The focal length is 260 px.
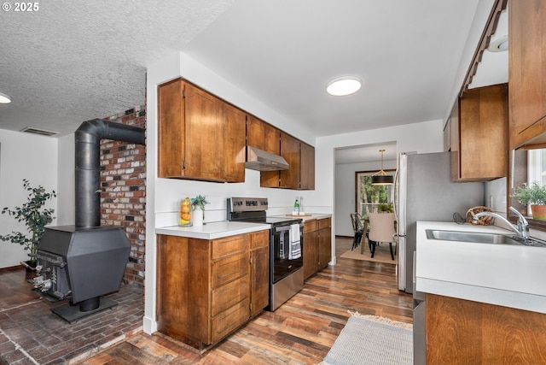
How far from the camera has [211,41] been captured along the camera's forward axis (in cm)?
201

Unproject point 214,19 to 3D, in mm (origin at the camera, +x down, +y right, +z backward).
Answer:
(-1099, -394, -1725)

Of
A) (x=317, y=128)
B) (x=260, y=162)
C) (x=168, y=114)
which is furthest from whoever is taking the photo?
(x=317, y=128)

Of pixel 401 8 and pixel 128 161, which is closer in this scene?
pixel 401 8

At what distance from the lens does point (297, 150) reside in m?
4.14

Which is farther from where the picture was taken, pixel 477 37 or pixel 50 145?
pixel 50 145

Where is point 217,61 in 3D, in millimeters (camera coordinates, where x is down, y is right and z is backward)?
(-1089, -498, -2314)

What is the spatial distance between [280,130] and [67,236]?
269cm

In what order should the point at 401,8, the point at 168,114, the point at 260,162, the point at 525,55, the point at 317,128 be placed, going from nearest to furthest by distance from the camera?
the point at 525,55 → the point at 401,8 → the point at 168,114 → the point at 260,162 → the point at 317,128

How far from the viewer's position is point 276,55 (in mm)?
2199

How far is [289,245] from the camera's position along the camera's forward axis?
300cm

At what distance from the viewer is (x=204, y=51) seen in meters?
2.15

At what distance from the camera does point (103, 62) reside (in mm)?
2256

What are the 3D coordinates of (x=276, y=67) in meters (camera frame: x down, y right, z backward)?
(-1.07, 0.04, -2.38)

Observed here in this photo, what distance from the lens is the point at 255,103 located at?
315 cm

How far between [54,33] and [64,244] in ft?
5.55

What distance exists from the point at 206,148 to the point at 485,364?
2.21m

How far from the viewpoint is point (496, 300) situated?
768mm

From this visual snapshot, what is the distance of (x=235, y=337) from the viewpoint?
217 cm

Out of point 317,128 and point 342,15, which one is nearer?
point 342,15

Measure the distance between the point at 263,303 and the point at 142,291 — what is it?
1607mm

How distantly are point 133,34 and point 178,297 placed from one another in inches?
80.8

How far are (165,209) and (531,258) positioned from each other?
241 centimetres
